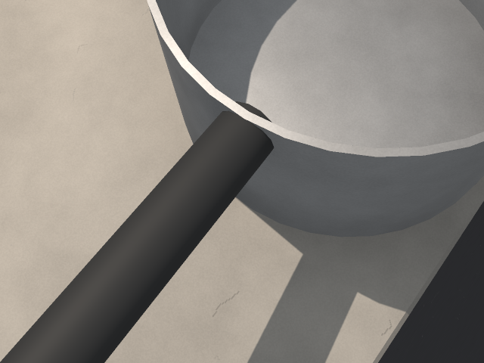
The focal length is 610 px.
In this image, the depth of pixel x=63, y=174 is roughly 297 mm.
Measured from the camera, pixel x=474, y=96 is 301 mm away.
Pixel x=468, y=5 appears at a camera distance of 319 mm.
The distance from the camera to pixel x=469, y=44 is 313 mm.
